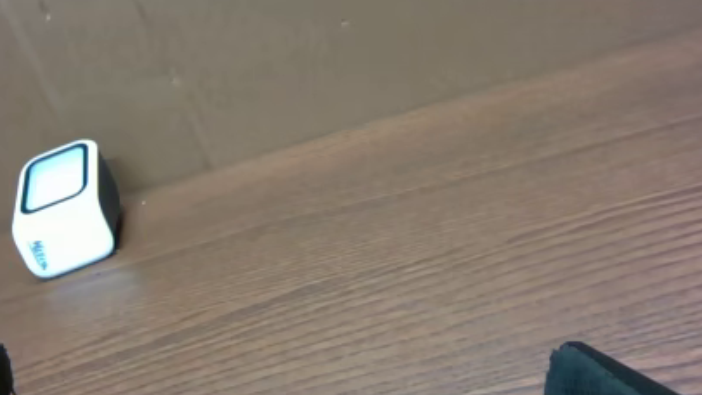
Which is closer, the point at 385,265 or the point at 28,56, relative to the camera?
the point at 385,265

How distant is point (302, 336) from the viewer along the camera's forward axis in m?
0.377

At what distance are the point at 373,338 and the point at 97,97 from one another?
432 mm

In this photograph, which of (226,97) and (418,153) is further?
(226,97)

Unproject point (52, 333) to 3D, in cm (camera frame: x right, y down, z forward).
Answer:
(-25.0, 11.5, 45.2)

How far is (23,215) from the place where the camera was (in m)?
0.514

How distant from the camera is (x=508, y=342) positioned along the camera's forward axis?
13.11 inches

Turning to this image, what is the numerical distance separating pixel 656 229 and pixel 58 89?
57.9 centimetres

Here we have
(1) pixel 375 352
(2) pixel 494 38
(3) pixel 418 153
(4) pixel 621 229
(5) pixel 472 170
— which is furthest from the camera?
(2) pixel 494 38

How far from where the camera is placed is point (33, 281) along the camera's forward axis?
0.537 metres

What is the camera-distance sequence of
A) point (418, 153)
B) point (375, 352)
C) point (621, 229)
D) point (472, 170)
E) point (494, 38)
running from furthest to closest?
point (494, 38), point (418, 153), point (472, 170), point (621, 229), point (375, 352)

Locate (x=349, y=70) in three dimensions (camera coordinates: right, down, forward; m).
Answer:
(-0.003, -0.137, 0.603)

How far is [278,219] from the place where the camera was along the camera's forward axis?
51.2cm

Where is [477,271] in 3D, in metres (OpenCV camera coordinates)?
(0.082, 0.048, 0.388)

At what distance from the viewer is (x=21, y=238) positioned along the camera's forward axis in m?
0.505

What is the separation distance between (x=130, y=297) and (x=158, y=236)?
93 millimetres

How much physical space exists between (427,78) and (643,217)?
28.4 cm

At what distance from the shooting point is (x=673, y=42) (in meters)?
0.594

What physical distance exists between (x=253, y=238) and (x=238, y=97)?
19.0cm

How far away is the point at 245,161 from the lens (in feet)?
2.114

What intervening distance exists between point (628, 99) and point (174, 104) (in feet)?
1.480

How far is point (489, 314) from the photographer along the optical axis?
13.92 inches

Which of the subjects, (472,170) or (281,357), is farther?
(472,170)
